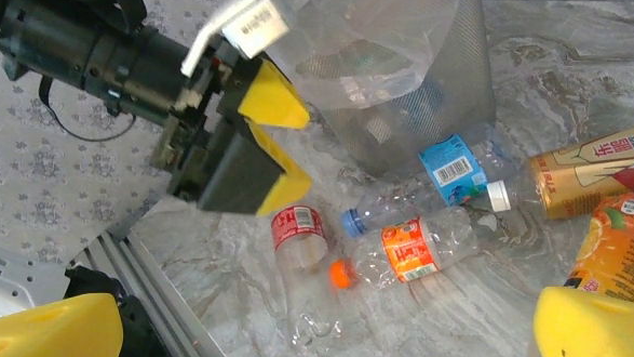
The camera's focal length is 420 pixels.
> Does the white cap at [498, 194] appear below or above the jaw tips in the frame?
In the frame, the white cap at [498, 194] is above the jaw tips.
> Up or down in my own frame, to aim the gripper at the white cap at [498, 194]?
Move the gripper down.
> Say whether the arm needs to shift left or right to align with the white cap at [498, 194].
Confirmed: right.
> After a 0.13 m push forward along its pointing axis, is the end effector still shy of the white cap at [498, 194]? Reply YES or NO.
YES
